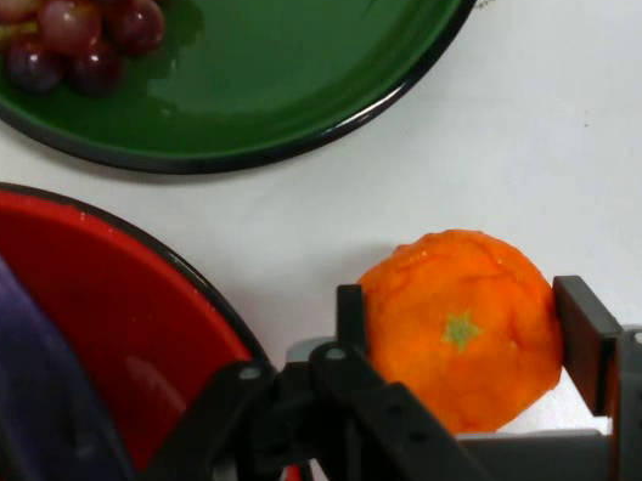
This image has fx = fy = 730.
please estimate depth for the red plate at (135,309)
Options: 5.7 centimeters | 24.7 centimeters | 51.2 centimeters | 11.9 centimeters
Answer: 24.7 centimeters
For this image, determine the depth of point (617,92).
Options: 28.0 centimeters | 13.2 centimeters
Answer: 28.0 centimeters
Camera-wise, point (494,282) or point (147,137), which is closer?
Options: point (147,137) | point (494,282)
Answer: point (494,282)
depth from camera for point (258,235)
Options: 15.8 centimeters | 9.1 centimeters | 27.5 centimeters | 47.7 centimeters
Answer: 27.5 centimeters
